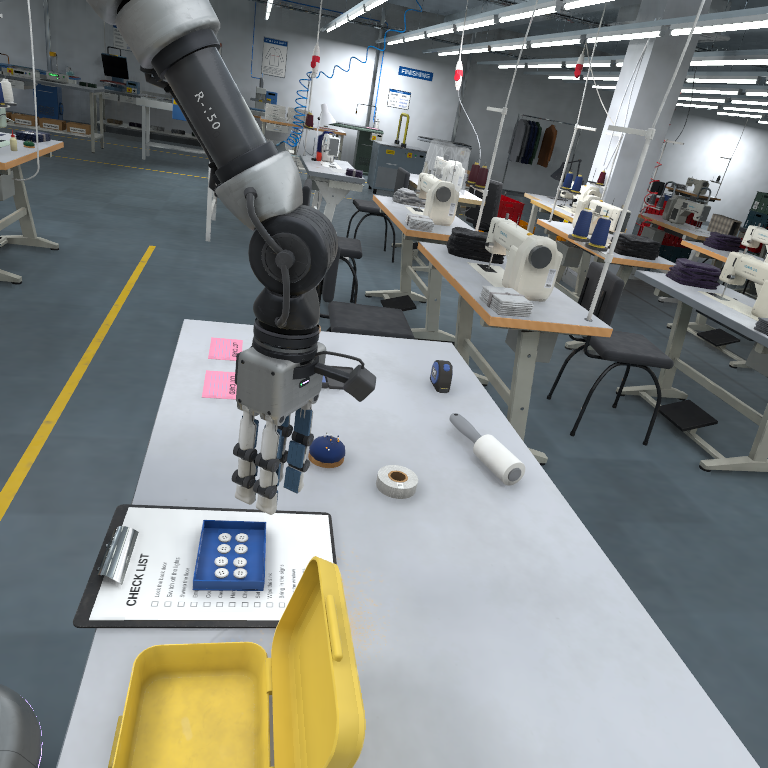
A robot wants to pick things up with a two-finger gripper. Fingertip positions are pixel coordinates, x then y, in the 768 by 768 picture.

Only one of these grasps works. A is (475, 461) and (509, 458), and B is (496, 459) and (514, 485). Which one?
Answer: A

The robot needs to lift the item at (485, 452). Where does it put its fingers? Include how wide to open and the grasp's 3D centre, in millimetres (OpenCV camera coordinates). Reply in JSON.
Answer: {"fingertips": [[490, 476], [529, 471]], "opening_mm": 88, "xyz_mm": [236, 168, 1126]}

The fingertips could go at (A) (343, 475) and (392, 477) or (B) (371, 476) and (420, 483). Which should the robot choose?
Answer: B

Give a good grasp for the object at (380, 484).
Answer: [[371, 479], [421, 490]]

